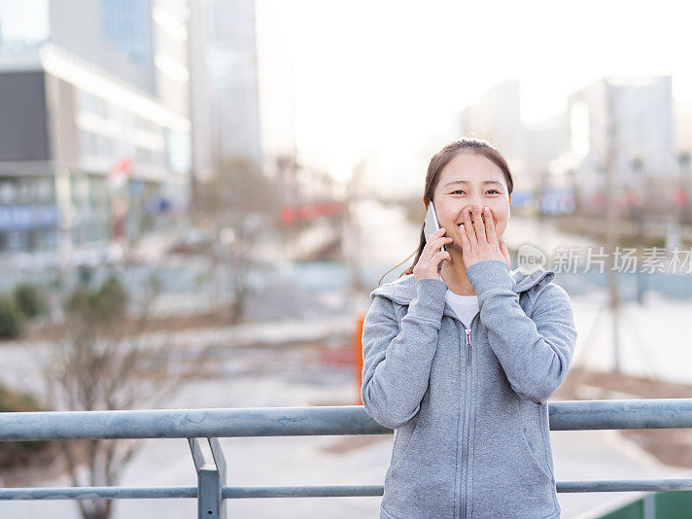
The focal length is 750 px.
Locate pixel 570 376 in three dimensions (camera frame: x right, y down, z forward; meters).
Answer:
(4.29, 2.24, 14.44)

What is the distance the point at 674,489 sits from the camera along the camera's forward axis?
207cm

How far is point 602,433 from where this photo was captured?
35.7 ft

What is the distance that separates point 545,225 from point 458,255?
22719 mm

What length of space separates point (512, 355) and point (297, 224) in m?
42.8

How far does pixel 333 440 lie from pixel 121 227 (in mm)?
49694

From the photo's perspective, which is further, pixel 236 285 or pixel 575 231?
pixel 236 285

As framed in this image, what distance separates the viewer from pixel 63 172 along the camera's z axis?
50982mm

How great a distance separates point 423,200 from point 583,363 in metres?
13.3

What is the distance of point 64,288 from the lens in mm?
14681

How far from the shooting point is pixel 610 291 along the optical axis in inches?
604

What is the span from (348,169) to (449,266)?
32335 mm

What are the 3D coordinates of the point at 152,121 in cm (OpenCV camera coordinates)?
(-1934, -1381, 7508)

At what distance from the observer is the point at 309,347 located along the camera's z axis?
19.8 metres

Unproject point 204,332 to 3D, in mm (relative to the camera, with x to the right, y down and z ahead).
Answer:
(-3423, 1776, 18226)

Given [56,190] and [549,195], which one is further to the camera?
[56,190]

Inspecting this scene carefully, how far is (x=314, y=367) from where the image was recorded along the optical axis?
16998mm

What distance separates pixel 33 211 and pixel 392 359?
51969mm

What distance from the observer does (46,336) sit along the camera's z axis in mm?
12518

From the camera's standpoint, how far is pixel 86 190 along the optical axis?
185ft

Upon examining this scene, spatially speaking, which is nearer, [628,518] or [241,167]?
[628,518]

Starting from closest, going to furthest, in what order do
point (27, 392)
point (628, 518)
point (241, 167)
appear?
point (628, 518)
point (27, 392)
point (241, 167)

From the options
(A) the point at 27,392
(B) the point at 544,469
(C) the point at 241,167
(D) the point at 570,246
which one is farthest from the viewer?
(C) the point at 241,167
